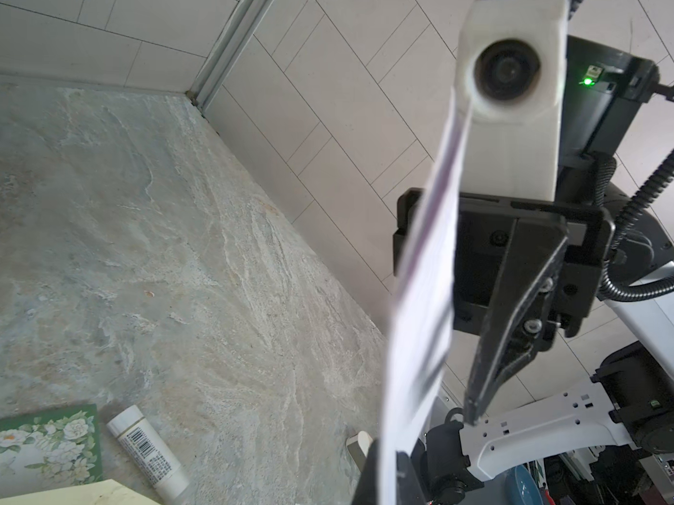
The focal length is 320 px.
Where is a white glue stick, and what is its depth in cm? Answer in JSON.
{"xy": [131, 428], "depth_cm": 29.7}
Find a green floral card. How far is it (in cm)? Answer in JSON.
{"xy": [35, 452], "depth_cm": 25.4}
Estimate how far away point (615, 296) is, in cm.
22.7
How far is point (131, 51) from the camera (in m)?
0.53
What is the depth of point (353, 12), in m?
0.60
